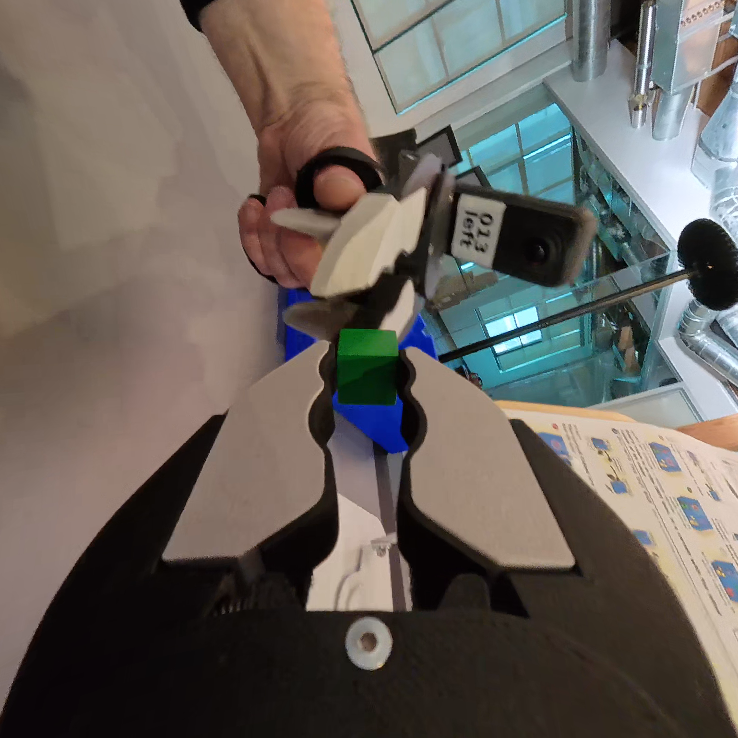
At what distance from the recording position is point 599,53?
3956mm

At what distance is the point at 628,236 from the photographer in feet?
15.583

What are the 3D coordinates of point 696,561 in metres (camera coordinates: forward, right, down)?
(0.335, 0.283, 0.168)

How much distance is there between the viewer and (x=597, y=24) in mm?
3743

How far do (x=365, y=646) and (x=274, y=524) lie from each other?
0.083 ft

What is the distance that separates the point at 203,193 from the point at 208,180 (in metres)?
0.025

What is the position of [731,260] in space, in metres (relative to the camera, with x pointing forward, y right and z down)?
(1.494, 1.390, -0.413)

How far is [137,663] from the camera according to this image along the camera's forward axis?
48 mm

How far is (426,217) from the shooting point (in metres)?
0.208

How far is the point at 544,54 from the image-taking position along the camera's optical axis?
4.487 metres

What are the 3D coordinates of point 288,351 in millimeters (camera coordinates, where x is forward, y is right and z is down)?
(397, -83, -17)

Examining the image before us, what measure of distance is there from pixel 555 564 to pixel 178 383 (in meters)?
0.258

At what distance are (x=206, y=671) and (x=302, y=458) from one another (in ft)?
0.131

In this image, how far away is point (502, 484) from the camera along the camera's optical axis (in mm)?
77

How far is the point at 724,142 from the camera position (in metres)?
2.667

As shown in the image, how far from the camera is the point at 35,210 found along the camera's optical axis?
0.697 ft

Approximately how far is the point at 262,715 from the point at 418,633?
0.067ft
